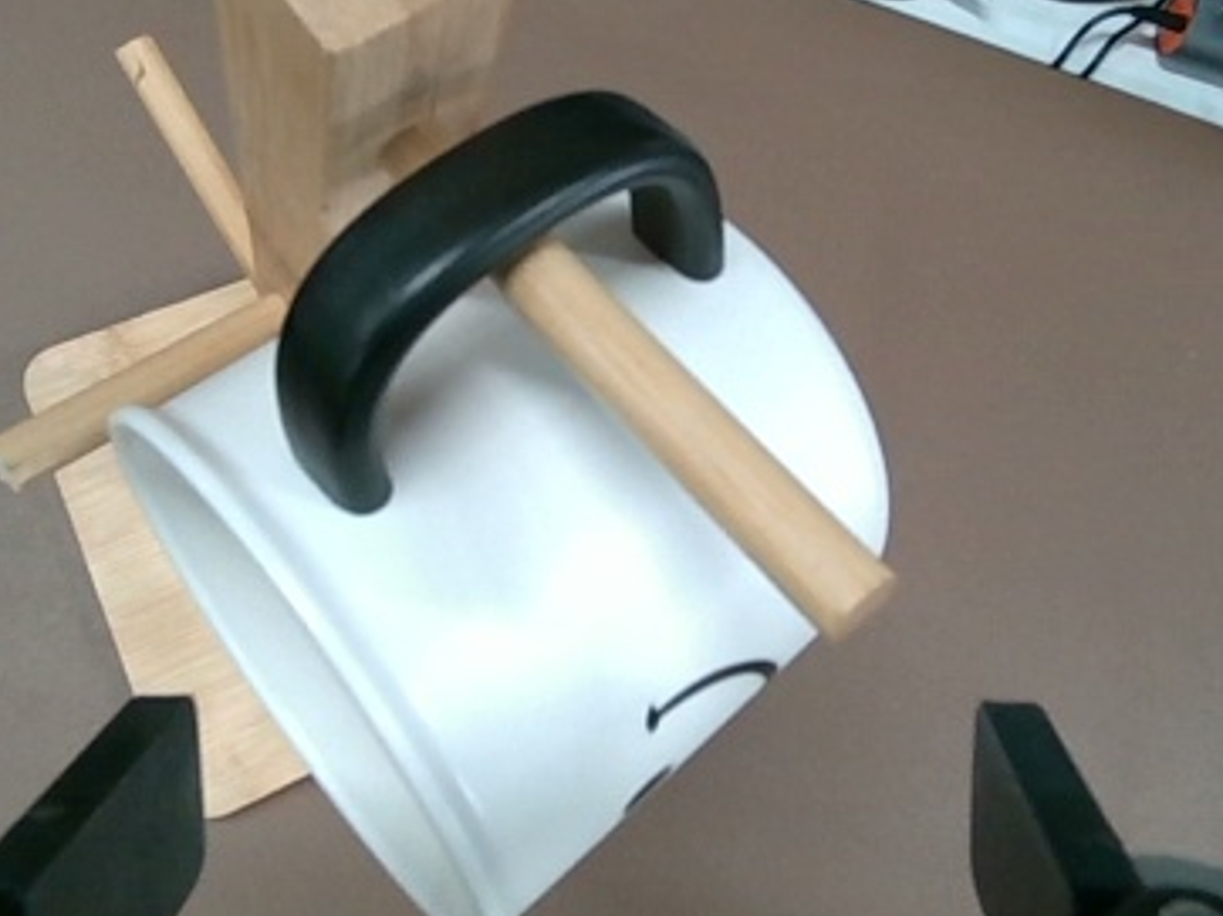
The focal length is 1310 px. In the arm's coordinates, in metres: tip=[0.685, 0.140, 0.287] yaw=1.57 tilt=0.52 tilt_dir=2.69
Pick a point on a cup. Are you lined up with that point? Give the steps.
Cup: pixel (555, 620)
Going straight down, the gripper lands at: (585, 773)
Error right in the image: about -0.005 m
Error up in the image: about 0.018 m
Image right, in the arm's axes = (cos(yaw), sin(yaw)) = (cos(1.57), sin(1.57)) = (0.001, 1.000)
Image up, in the arm's axes = (-sin(yaw), cos(yaw)) = (-1.000, 0.001)
Move = error right * image right + error up * image up = -0.005 * (0.001, 1.000) + 0.018 * (-1.000, 0.001) = (-0.018, -0.005) m
Goal = tip + move = (0.685, 0.140) + (-0.018, -0.005) = (0.667, 0.135) m
Length of the move = sqrt((-0.018)^2 + (-0.005)^2) = 0.019 m
Lined up (within 0.02 m)? 0.019 < 0.02, so yes
